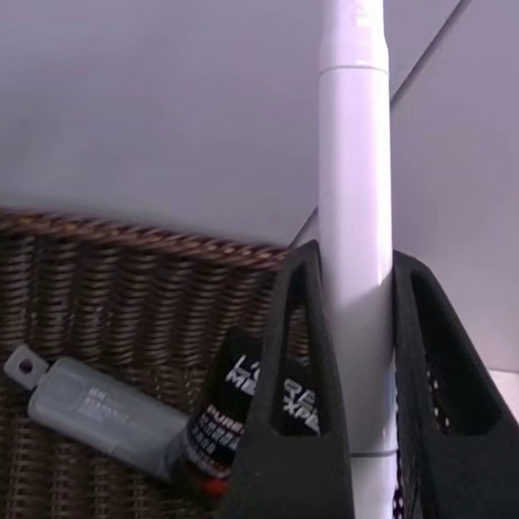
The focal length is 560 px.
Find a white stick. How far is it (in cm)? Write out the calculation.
Position in the image: (355, 176)
Edges: (319, 209), (390, 208)
Size in pixels = √((390 - 319)² + (209 - 208)²) = 71 px
Physical size ≈ 1.6 cm
Distance from the camera = focal length × physical size / size in pixels = 560 × 1.6 / 71 = 12.6 cm
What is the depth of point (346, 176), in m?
0.12
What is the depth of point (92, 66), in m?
0.23
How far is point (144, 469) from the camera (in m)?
0.31
